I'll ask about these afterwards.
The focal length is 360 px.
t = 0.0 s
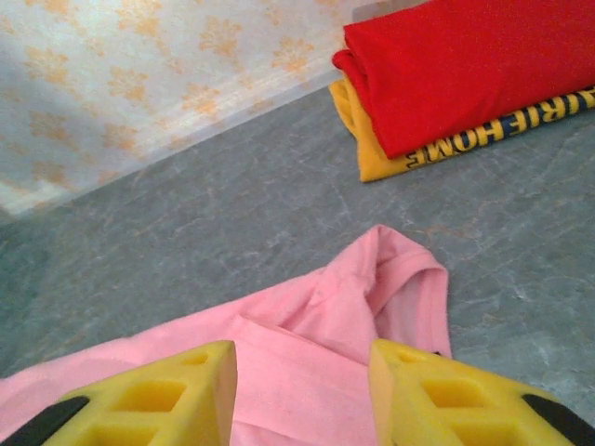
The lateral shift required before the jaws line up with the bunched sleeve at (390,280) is 0.068 meters right.
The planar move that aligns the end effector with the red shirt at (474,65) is 0.161 meters right and 0.055 meters up.
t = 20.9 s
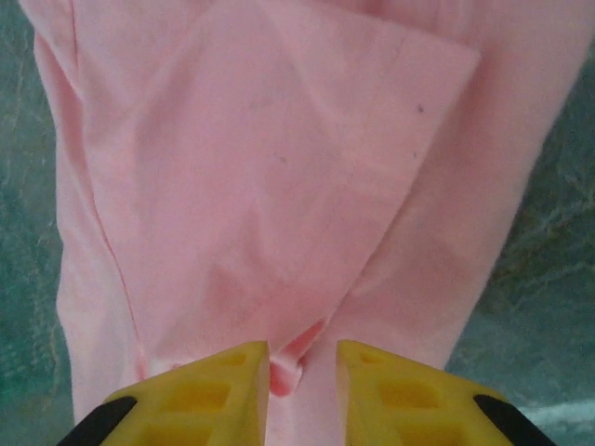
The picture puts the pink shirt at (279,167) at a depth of 0.121 meters.
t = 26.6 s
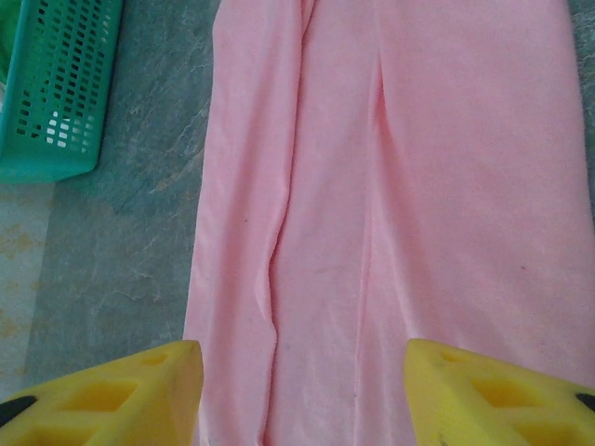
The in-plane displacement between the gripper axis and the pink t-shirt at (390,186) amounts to 0.042 meters right and 0.011 meters up.
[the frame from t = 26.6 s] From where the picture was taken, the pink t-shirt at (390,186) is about 0.173 meters away.
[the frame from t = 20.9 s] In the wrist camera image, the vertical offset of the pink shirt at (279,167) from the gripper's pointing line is 0.035 meters up.
